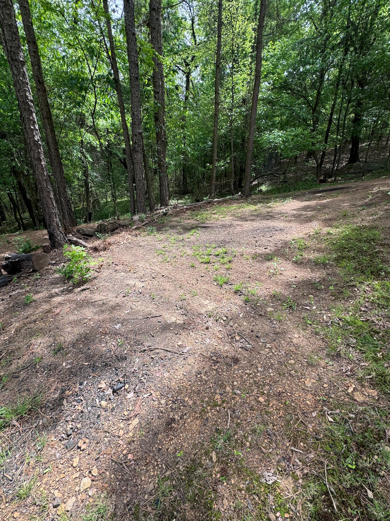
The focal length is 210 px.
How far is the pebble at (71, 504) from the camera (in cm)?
146.5
